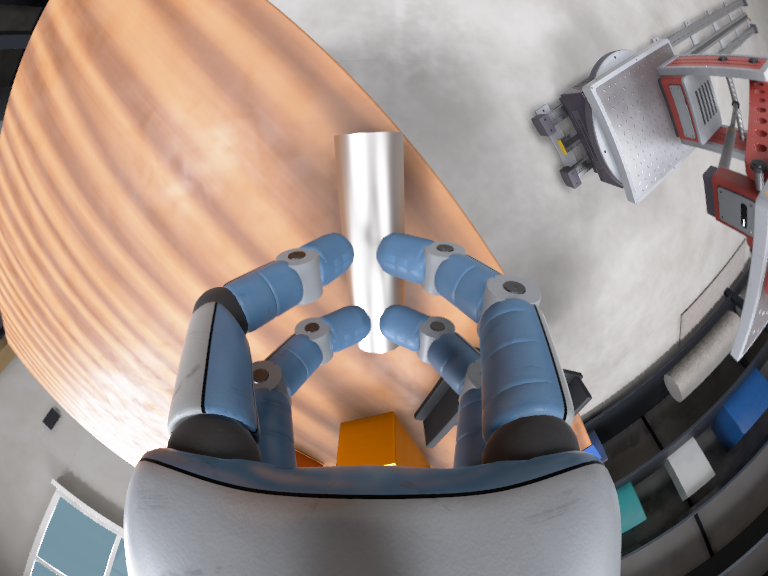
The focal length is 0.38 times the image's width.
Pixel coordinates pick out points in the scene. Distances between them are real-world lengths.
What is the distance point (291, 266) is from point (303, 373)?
0.144 ft

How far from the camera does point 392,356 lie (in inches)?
9.21

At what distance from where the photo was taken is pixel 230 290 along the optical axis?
0.08 m

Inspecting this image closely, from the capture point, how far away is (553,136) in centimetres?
79.9

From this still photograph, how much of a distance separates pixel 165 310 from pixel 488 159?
960mm

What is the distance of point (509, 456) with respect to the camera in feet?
0.13

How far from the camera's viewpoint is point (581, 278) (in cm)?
109.0

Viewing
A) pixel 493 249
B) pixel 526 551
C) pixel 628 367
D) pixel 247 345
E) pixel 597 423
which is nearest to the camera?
pixel 526 551

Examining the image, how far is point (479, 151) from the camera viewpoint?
851mm

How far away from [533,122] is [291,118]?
3.156 ft

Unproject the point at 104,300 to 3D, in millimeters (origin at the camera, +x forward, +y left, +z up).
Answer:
(204, 291, -13)

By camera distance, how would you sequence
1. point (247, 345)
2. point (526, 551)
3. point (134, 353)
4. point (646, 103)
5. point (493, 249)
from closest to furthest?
point (526, 551) < point (247, 345) < point (134, 353) < point (646, 103) < point (493, 249)

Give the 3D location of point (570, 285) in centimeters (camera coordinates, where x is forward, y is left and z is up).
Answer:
(110.6, -82.3, 1.1)

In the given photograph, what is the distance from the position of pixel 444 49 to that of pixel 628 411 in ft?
8.41

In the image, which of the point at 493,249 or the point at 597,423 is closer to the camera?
the point at 493,249

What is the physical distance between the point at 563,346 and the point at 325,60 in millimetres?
1560

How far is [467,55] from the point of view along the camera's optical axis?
2.261ft

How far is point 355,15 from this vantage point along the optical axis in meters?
0.62

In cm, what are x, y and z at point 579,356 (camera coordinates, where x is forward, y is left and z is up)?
(133.0, -108.0, -37.8)

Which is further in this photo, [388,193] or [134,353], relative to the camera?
[134,353]

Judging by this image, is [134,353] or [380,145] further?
[134,353]

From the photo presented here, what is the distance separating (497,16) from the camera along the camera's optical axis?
605mm

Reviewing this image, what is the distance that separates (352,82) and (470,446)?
7.09 inches
